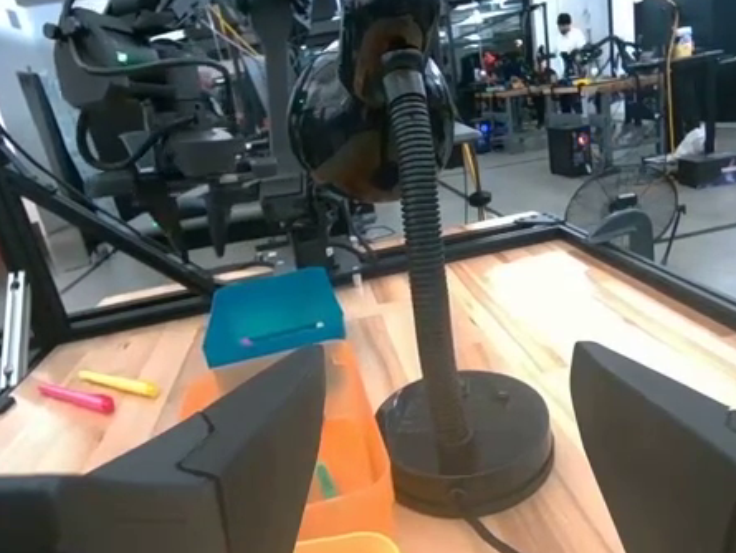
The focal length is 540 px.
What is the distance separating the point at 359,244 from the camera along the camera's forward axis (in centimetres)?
82.5

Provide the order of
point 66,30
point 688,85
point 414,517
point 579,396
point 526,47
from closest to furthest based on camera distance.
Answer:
point 579,396 < point 414,517 < point 66,30 < point 688,85 < point 526,47

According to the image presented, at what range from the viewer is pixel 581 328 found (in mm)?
525

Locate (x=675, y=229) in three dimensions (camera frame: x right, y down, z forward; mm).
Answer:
(1687, -258, 2822)

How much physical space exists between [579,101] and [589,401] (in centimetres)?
526.5

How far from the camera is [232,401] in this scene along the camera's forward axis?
7.8 cm

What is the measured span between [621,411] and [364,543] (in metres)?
0.21

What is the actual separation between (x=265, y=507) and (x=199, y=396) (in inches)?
14.60

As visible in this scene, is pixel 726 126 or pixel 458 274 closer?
pixel 458 274

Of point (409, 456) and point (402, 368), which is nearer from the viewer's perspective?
point (409, 456)

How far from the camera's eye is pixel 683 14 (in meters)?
4.14

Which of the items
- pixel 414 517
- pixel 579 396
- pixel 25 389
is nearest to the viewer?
pixel 579 396

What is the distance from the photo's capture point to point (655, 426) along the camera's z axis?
74 millimetres

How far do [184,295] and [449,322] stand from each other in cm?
58.6

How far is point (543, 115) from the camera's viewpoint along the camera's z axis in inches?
202.19

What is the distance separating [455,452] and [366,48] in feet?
0.82

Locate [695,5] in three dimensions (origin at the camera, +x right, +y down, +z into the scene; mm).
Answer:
(2604, -2151, 4059)

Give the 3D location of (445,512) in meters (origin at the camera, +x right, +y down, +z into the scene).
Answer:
(0.048, 0.145, 0.325)

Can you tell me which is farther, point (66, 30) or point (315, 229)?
point (315, 229)

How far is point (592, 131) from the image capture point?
4496 mm

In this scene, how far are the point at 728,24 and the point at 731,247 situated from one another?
2390 mm

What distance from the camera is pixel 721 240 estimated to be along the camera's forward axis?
283.2 centimetres

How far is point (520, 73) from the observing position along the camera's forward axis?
4.92m
